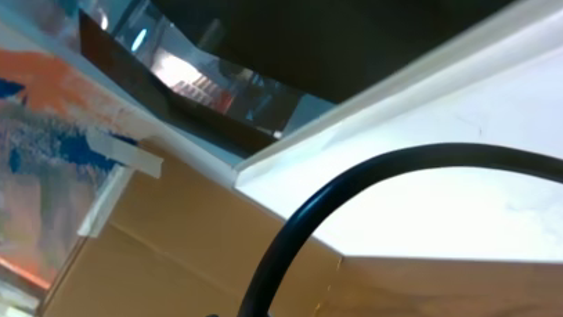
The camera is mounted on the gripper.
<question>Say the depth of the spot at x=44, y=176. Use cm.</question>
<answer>~99.4 centimeters</answer>
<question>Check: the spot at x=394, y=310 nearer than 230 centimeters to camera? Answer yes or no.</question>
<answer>yes</answer>
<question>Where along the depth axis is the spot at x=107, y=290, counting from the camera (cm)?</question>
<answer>~100.9 centimeters</answer>
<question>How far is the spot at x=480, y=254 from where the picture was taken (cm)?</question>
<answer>~78.7 centimeters</answer>
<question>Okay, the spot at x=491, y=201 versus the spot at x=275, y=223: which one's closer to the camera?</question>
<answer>the spot at x=491, y=201</answer>
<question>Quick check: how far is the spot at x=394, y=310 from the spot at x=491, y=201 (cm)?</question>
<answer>~38.7 centimeters</answer>
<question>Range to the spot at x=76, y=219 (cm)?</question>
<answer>~100.9 centimeters</answer>
